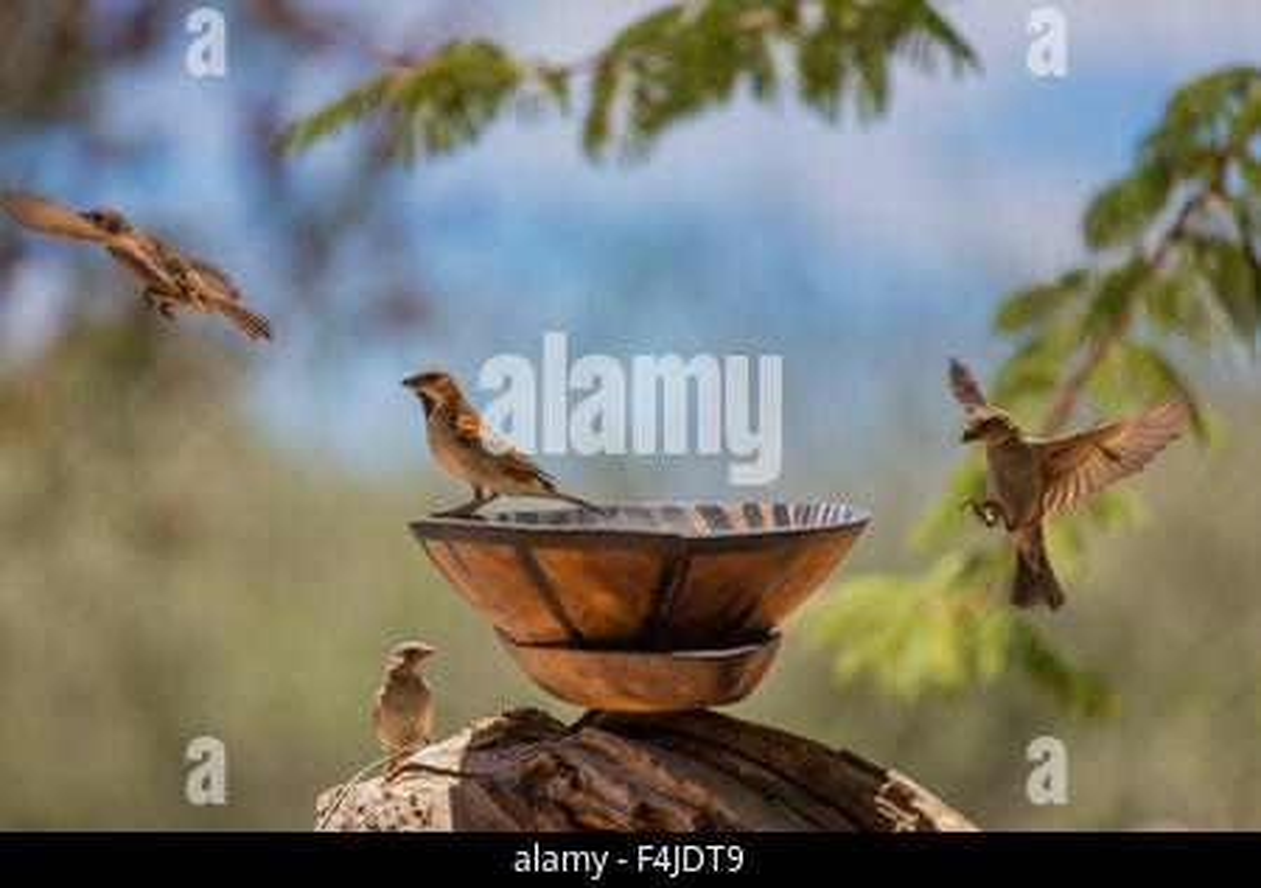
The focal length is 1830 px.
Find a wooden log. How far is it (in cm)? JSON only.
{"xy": [631, 782], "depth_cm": 104.6}
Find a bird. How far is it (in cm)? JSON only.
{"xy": [1052, 474], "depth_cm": 104.5}
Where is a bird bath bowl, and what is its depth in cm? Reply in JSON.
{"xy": [643, 592], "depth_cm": 102.7}
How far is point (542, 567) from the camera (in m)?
1.020
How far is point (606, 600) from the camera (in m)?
1.033
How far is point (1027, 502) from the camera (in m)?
1.042
